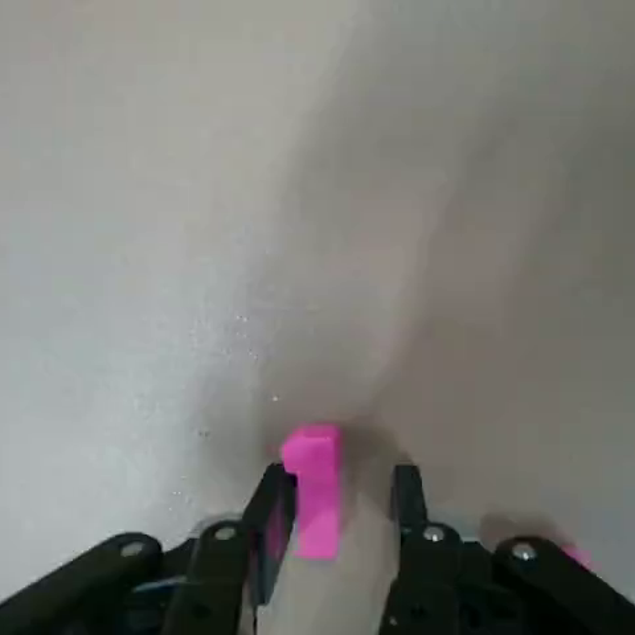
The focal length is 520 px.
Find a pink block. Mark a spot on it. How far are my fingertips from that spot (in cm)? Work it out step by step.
Where the fingertips would meet: at (344, 491), depth ≈ 15.6 cm
Pink block: at (311, 449), depth ≈ 14.8 cm
Forward = object depth - fingertip depth = 14.8 - 15.6 = -0.8 cm
Right of the fingertips ≈ -0.9 cm
Down from the fingertips ≈ -1.5 cm
Straight-line distance = √(forward² + right² + down²) = √((-0.8)² + (-0.9)² + (-1.5)²) = 1.9 cm
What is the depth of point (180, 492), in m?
0.160
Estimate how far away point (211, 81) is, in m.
0.144
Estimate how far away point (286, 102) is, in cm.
14.4
